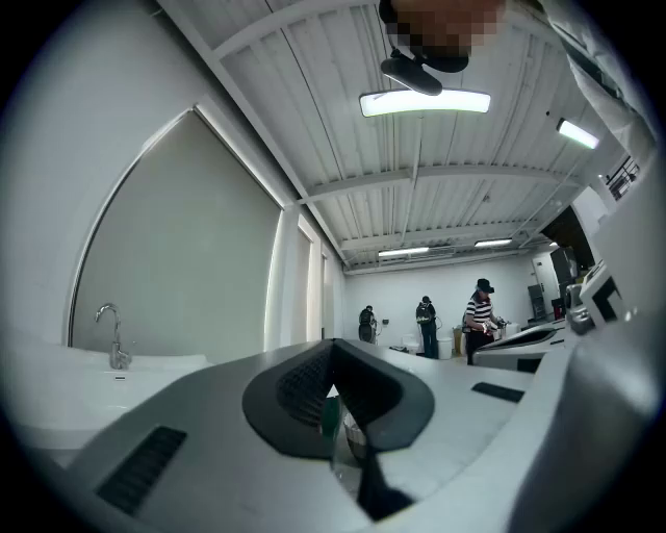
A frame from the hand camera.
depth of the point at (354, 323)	4.0m.
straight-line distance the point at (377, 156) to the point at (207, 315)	2.4m.
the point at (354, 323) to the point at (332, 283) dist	1.5m.
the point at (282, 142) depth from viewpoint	1.5m.
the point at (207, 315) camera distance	0.9m.
